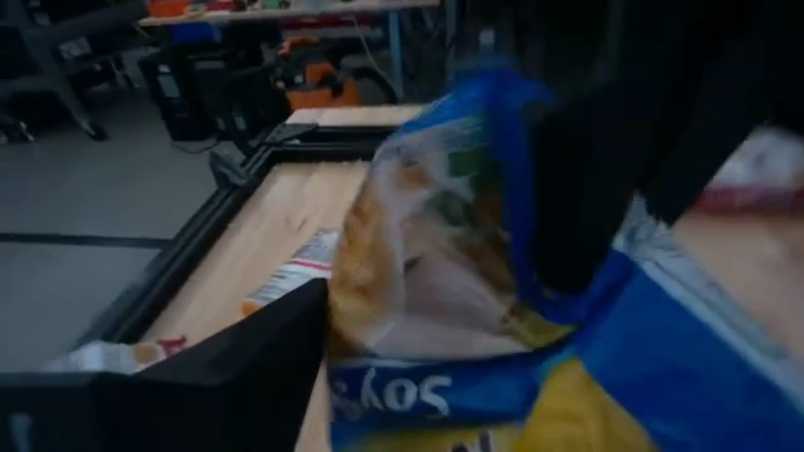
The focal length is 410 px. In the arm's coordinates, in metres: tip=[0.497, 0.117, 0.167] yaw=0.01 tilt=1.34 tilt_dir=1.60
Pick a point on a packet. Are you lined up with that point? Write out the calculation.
Packet: pixel (478, 276)
Going straight down, the gripper lands at: (442, 301)
Error right in the picture ~ 0.007 m
Error up in the picture ~ -0.015 m (measured in the arm's xy plane; from this camera angle, the point appears above the landing spot)
Picture right, in the arm's axes = (cos(yaw), sin(yaw)) = (cos(0.01), sin(0.01)) = (1.000, 0.010)
Picture up, in the arm's axes = (-sin(yaw), cos(yaw)) = (-0.010, 1.000)
Move = error right * picture right + error up * picture up = 0.007 * (1.000, 0.010) + (-0.015) * (-0.010, 1.000) = (0.007, -0.015) m
New position = tip + move = (0.497, 0.117) + (0.007, -0.015) = (0.504, 0.102) m
Length of the move = sqrt(0.007**2 + (-0.015)**2) = 0.017 m
Lined up (within 0.02 m)? 0.017 < 0.02, so yes
